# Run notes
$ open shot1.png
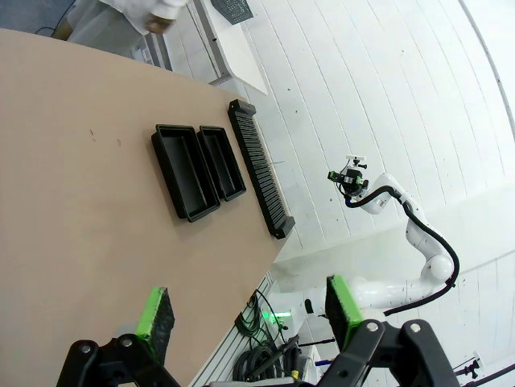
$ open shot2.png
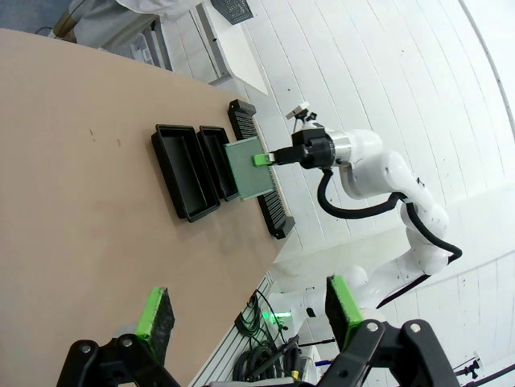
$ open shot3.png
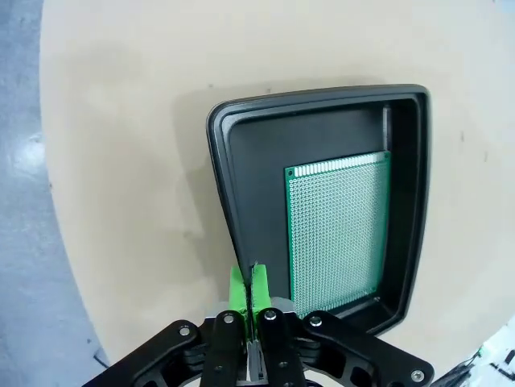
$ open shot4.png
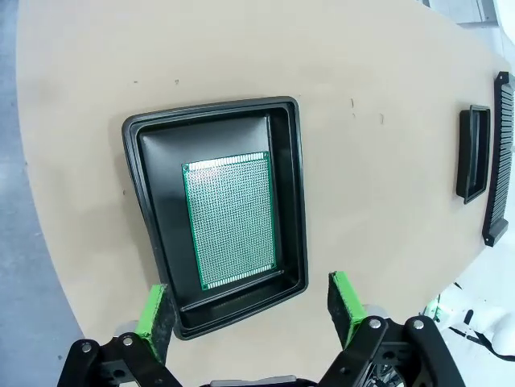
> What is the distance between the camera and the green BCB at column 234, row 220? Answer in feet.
~0.8 ft
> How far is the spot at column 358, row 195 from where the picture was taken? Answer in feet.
~1.1 ft
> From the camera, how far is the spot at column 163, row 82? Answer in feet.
~0.7 ft
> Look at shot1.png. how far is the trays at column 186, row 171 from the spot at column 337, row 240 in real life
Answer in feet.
~5.6 ft
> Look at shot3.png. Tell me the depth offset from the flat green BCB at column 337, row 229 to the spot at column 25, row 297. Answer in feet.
~2.0 ft
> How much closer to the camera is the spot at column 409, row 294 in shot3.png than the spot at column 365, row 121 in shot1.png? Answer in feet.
5.6 ft
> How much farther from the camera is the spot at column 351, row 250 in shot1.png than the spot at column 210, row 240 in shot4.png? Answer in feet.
5.9 ft
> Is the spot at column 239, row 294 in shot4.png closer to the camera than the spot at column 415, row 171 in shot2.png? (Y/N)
Y
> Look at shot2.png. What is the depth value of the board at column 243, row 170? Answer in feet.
~1.9 ft
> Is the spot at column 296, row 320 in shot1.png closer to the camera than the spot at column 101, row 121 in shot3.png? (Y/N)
N
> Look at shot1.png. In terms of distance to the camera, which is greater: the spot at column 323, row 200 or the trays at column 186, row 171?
The spot at column 323, row 200
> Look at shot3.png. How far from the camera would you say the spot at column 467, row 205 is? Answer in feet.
~0.8 ft
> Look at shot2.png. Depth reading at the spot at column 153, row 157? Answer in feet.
~1.7 ft
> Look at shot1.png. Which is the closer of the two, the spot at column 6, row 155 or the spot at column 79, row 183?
The spot at column 6, row 155
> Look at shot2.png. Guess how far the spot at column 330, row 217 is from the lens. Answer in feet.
~6.9 ft
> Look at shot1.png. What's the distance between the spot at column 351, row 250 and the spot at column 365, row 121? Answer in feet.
~3.1 ft
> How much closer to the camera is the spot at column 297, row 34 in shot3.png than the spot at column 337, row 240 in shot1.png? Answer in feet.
6.4 ft
